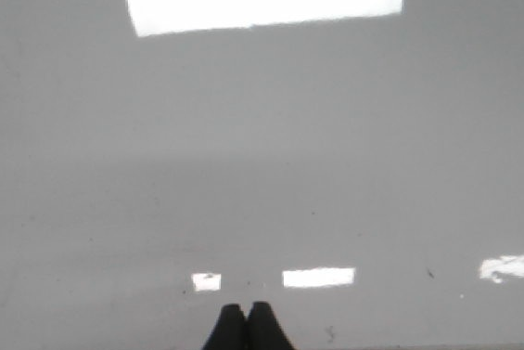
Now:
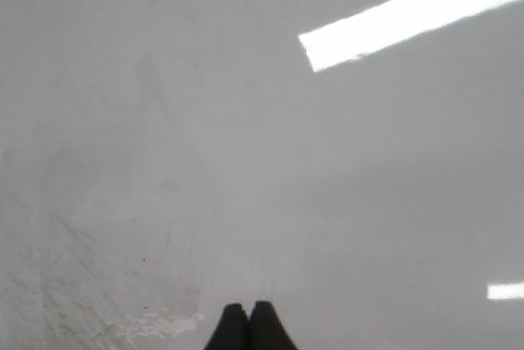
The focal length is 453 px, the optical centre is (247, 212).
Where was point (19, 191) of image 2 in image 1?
out of view
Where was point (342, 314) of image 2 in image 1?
[44, 189]
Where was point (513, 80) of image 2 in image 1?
out of view
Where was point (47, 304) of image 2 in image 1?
out of view
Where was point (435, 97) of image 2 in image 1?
out of view
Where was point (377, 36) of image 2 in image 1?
out of view
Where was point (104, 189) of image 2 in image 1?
out of view
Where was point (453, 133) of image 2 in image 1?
out of view
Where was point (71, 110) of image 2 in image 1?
out of view
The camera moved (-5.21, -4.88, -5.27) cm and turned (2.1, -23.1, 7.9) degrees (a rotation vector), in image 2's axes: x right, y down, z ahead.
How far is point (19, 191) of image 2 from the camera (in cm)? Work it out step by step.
In image 1: out of view, so can't triangulate
Estimated depth ≈ 33.7 cm
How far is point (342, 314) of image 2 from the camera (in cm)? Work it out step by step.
In image 1: (44, 189)
Lens distortion: small
Corrected for the turn = (44, 189) rotated by (-2.1, 23.1, -7.9) degrees = (238, 221)
Parallax in x = 238 − 342 = -104 px
Pixels from centre = 238 − 247 = -9 px
Depth = (focal length × move right − pixels from centre × move ahead) / parallax = (453 × (-5.21) − (-9) × (-5.27)) / (-104) = (-2360.13 − 47.43) / (-104) = -2407.56 / (-104) = 23.1 cm
